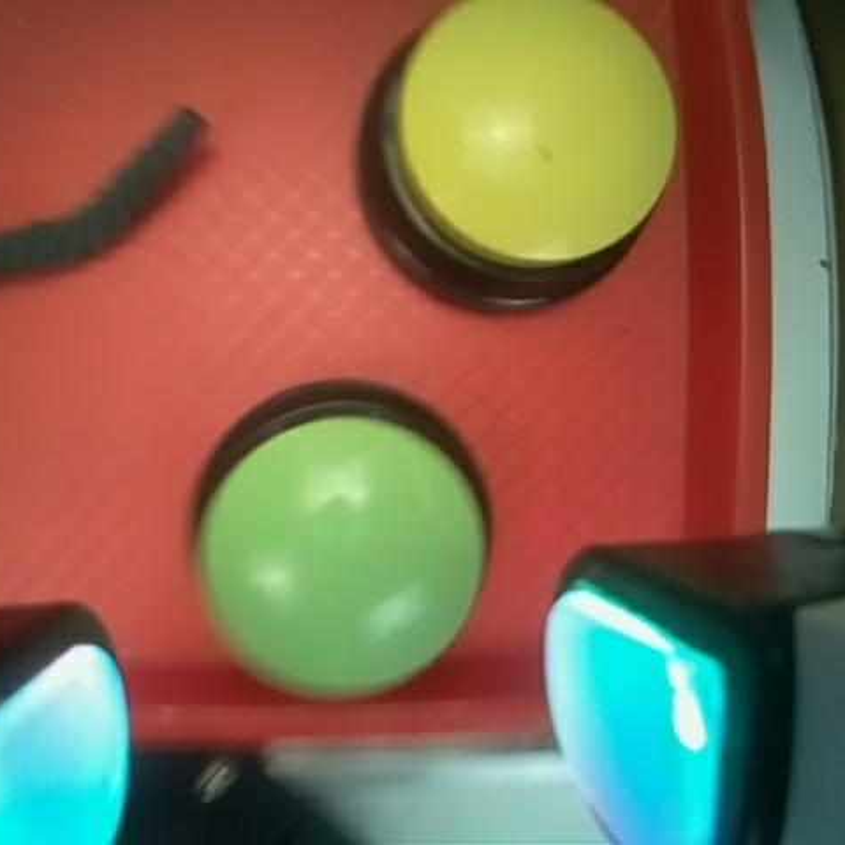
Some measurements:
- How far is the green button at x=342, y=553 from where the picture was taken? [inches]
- Approximately 5.6in.
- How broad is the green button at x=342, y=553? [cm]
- Approximately 7.3cm.
